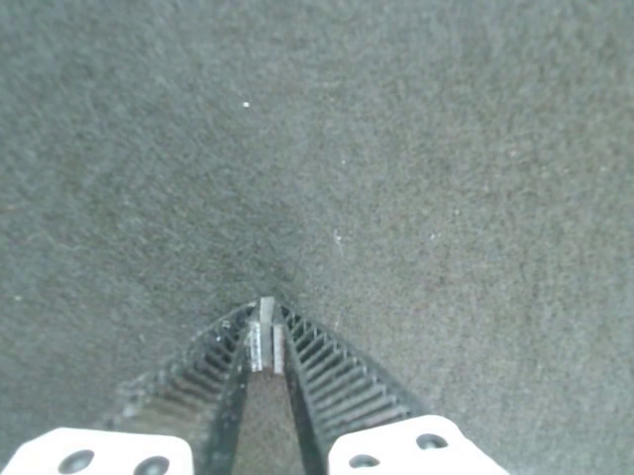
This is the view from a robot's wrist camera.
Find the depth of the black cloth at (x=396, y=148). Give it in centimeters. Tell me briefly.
Depth: 14.7 cm.
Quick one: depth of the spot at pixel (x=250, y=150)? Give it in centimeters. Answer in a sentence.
The camera is 14.5 cm from the spot at pixel (x=250, y=150).
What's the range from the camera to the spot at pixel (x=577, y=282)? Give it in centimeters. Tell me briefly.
15.7 cm.
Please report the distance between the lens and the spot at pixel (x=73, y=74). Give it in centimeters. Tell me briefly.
Estimated at 13.8 cm.
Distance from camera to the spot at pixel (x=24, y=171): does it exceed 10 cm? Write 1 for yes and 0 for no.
1
